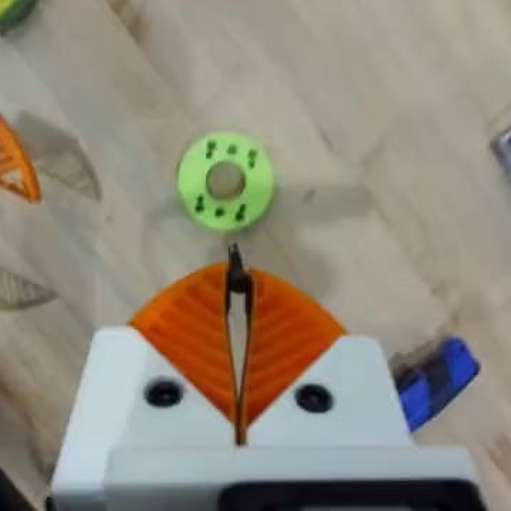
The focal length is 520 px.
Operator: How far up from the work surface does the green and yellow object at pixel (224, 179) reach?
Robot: 2.1 centimetres
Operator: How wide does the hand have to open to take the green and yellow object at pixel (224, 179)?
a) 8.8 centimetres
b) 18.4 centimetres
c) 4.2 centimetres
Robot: a)
